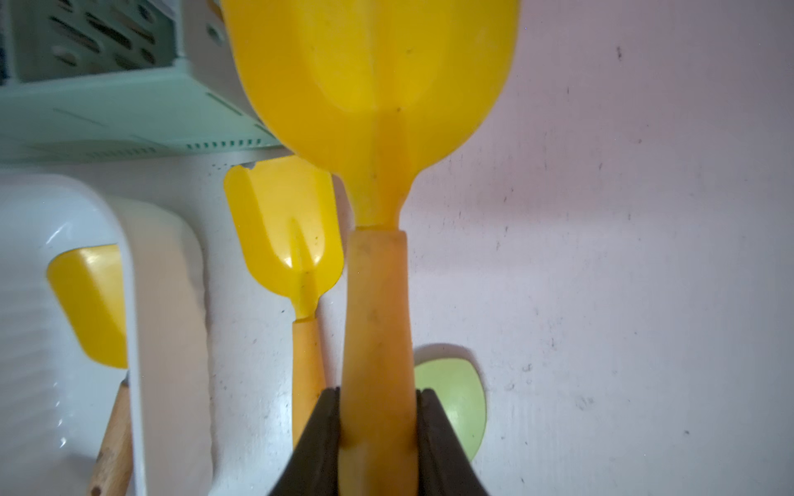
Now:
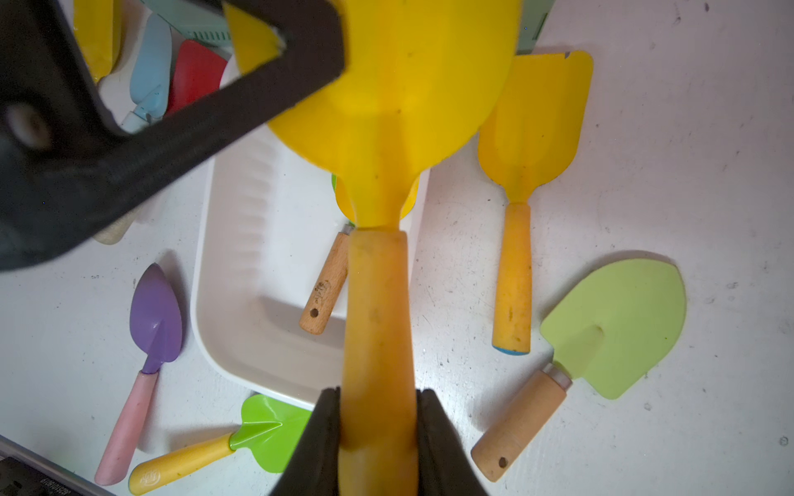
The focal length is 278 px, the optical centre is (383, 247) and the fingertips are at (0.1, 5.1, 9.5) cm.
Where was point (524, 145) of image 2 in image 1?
[301, 250]
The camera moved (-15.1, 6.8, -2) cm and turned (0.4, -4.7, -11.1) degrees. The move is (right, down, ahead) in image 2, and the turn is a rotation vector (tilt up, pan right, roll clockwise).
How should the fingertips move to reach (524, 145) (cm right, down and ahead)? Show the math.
Same point in image 1: (301, 250)
Lens distortion: small
With the camera's turn undone = (301, 250) rotated by (-0.4, 4.7, 11.1) degrees = (326, 239)
Disparity in x = 326 - 524 = -198 px
Pixels from centre = 326 - 383 = -57 px
Depth = (focal length × move right - pixels from centre × move ahead) / disparity = (278 × (-15.1) - (-57) × (-2)) / (-198) = (-4197.8 - 114) / (-198) = -4311.8 / (-198) = 21.8 cm
Right of the camera ≈ 11.1 cm
Down from the camera ≈ -7.5 cm
From the fingertips = (right, down, depth) - fingertips = (11.1, -7.5, 21.8) - (0.1, 5.1, 9.5) = (11.0, -12.6, 12.3) cm
Between the fingers? no
